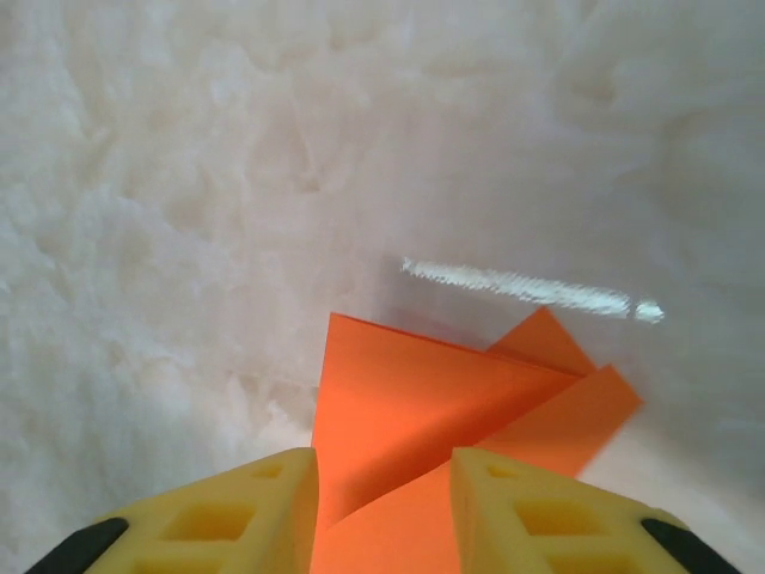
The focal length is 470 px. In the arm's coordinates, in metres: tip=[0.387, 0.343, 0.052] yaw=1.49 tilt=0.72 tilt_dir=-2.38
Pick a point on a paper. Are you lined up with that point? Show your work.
Paper: pixel (404, 397)
Going straight down, the gripper lands at: (461, 426)
Error right in the image ≈ -0.018 m
Error up in the image ≈ 0.006 m
Image right, in the arm's axes = (cos(yaw), sin(yaw)) = (cos(1.49), sin(1.49)) = (0.081, 0.997)
Image up, in the arm's axes = (-sin(yaw), cos(yaw)) = (-0.997, 0.081)
Move = error right · image right + error up · image up = -0.018 · (0.081, 0.997) + 0.006 · (-0.997, 0.081) = (-0.007, -0.017) m
Target = tip + move = (0.387, 0.343) + (-0.007, -0.017) = (0.380, 0.326) m
Length of the move = √((-0.007)² + (-0.017)²) = 0.018 m
Lined up (within 0.02 m)? 0.018 < 0.02, so yes
